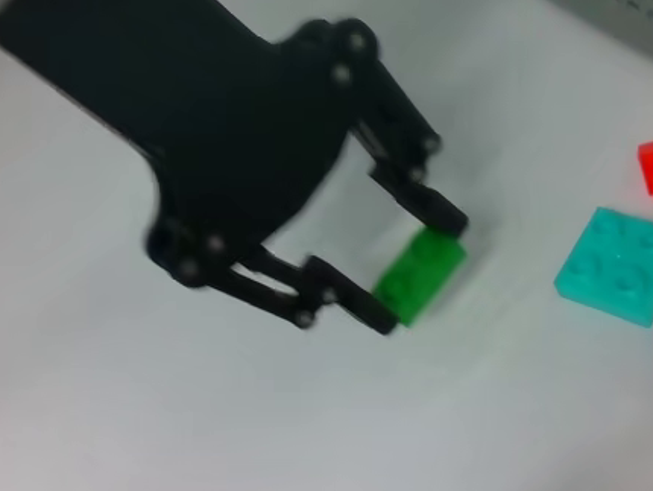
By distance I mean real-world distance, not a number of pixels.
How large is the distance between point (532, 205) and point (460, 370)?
0.214ft

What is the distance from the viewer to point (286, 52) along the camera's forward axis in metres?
0.24

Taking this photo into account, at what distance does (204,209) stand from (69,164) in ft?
0.87

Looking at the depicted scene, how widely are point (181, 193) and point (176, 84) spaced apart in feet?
0.09

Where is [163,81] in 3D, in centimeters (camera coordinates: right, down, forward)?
(-4.1, -4.1, 22.8)

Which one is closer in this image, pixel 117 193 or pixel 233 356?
pixel 233 356

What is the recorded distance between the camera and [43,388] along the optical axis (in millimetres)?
406

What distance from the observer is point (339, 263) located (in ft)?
1.18

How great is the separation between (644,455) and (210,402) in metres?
0.16

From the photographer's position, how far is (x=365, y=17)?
1.392ft

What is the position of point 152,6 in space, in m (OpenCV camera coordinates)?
(-0.042, -0.058, 0.222)

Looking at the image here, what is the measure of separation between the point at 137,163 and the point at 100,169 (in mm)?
25

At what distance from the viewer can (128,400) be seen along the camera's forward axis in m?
0.38

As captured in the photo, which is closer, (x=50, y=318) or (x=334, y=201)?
(x=334, y=201)

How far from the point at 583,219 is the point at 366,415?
3.94 inches

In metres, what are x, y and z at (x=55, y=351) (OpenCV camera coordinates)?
(-0.120, 0.047, 0.414)

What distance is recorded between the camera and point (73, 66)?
221mm

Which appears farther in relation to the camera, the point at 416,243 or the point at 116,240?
the point at 116,240

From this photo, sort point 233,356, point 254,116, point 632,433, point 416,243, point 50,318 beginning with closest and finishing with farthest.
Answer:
point 254,116 < point 632,433 < point 416,243 < point 233,356 < point 50,318

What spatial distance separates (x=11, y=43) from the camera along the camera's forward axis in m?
0.22

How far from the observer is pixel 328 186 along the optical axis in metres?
0.38

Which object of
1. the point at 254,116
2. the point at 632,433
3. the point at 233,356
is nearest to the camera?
the point at 254,116

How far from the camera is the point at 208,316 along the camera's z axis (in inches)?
14.92
